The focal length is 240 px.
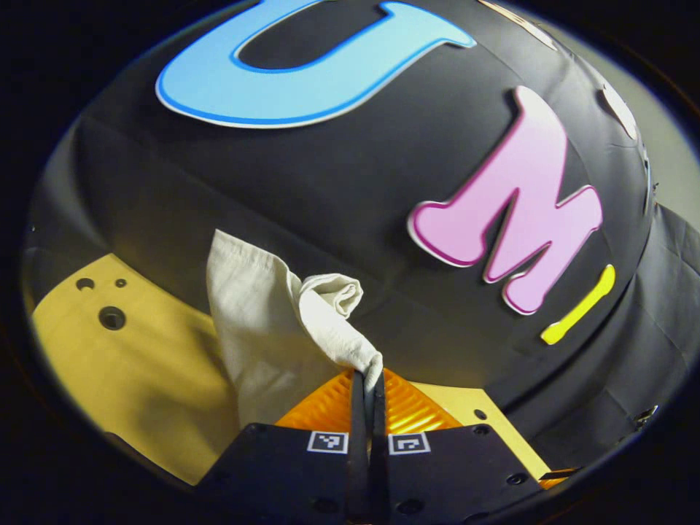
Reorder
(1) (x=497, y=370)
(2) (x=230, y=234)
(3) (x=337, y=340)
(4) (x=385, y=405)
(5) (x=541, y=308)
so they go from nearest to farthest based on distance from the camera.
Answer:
(4) (x=385, y=405)
(3) (x=337, y=340)
(2) (x=230, y=234)
(5) (x=541, y=308)
(1) (x=497, y=370)

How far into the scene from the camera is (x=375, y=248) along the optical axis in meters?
0.262

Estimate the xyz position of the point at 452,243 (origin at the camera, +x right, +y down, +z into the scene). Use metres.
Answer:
(0.121, -0.027, 0.257)

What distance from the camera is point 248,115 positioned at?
162 millimetres

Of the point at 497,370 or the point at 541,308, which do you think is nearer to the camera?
the point at 541,308

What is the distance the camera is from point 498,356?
1.413 feet

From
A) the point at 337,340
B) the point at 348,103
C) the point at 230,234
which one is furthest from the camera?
the point at 230,234

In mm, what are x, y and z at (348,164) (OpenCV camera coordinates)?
(-3, -107, 207)

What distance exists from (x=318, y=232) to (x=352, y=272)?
0.071m

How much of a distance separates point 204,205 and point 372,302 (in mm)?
256

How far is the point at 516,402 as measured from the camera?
1.814ft

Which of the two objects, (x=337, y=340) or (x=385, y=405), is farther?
(x=337, y=340)

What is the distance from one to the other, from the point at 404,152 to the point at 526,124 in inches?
6.86

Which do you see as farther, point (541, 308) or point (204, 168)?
point (541, 308)

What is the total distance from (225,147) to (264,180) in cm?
6.1

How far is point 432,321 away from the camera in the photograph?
34.3 centimetres

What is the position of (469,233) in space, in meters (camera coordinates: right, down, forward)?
(0.143, -0.040, 0.251)

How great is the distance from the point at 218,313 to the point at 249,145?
0.586 feet

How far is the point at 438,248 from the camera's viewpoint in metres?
0.258

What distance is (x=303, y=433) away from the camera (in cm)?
5.9

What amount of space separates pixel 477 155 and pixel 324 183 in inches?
6.63

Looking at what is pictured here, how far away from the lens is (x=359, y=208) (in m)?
0.234

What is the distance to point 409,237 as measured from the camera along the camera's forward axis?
255 mm
